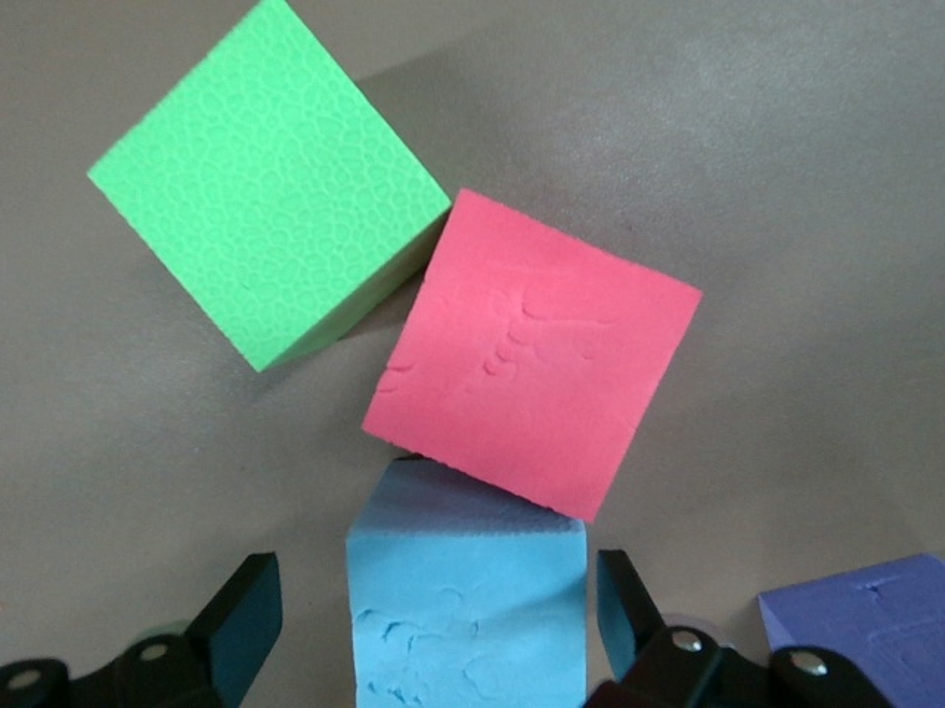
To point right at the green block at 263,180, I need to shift 3.7 centimeters to the left and 10.3 centimeters up.
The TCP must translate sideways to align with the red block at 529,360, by 2.3 centimeters to the right.
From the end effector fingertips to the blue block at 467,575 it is 2.5 centimeters.
